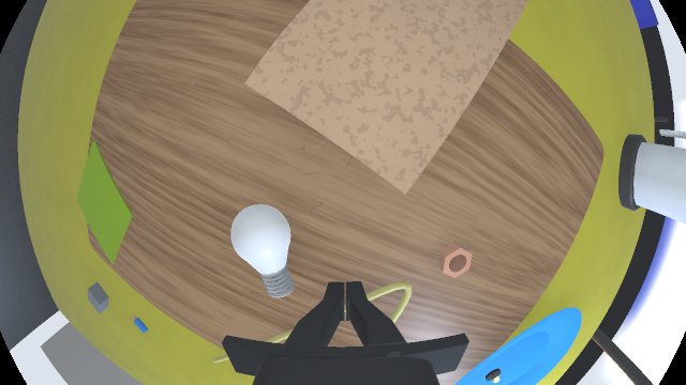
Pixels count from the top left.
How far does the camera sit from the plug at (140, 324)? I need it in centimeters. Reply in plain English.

Somewhere near 16.3cm.

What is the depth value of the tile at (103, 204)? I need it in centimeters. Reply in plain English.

The camera is 13.6cm from the tile at (103, 204).

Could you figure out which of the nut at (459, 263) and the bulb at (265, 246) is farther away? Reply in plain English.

I'd go with the nut.

